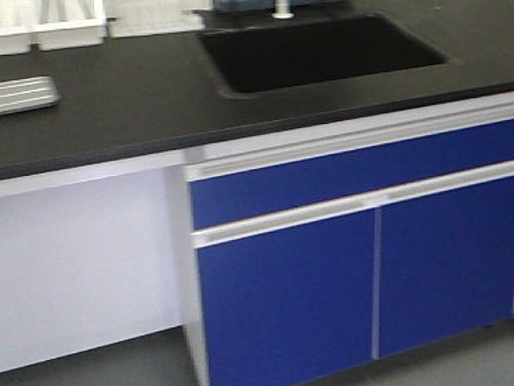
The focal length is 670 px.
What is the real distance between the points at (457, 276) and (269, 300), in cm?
47.8
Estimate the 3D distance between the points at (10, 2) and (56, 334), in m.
0.835
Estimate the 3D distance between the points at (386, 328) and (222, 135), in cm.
68.2
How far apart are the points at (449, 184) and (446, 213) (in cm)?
7.1
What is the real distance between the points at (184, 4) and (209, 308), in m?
0.844
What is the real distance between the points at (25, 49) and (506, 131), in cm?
111.1
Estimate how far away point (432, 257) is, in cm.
155.0
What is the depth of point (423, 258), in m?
1.542
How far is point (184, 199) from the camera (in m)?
1.252
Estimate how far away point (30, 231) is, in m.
1.541
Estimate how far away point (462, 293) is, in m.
1.653
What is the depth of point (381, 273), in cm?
151.2
